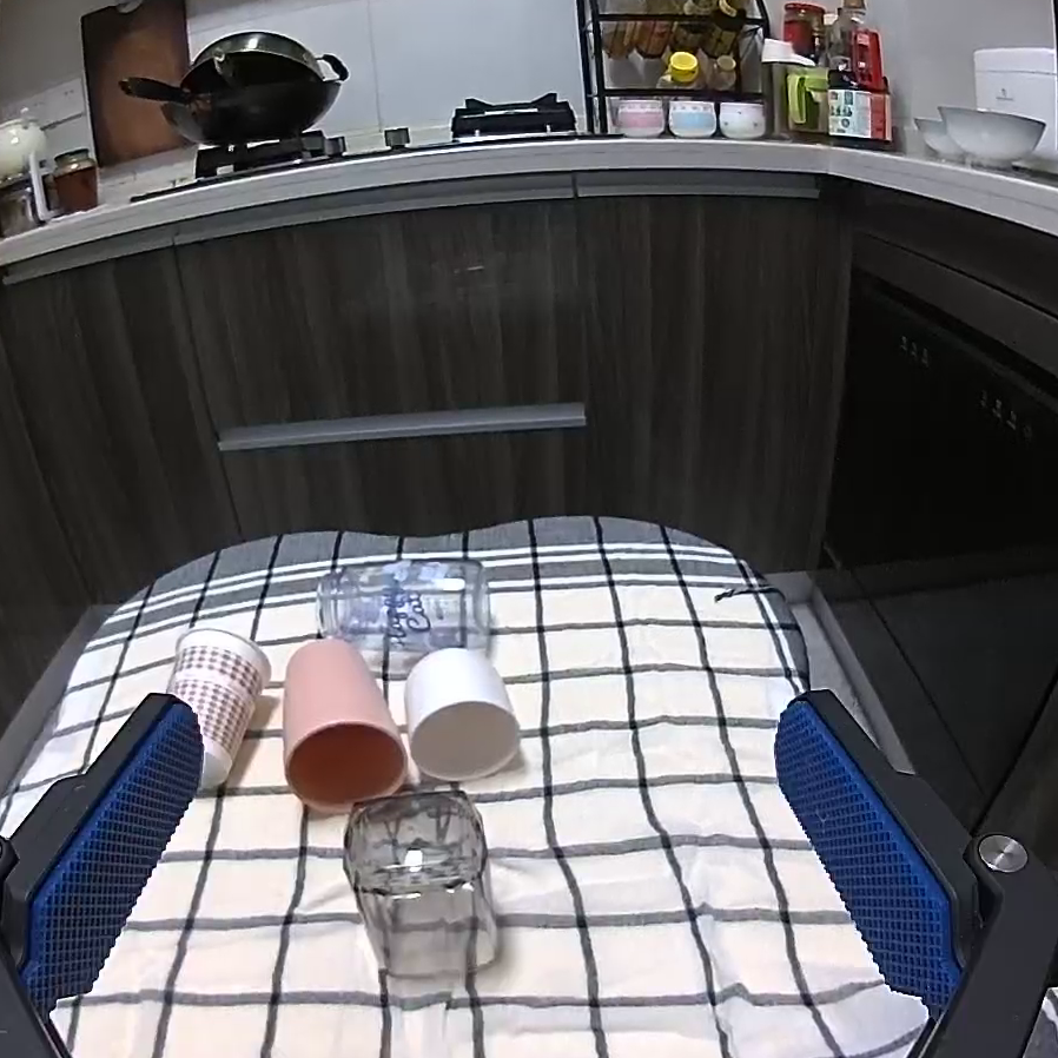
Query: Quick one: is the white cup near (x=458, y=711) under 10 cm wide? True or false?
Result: true
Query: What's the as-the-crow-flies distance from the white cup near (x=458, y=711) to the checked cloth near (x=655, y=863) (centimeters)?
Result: roughly 14.4 cm
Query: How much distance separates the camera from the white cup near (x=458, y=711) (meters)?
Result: About 0.409 m.
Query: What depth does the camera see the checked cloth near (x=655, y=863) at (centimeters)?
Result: Roughly 36.2 cm from the viewpoint.
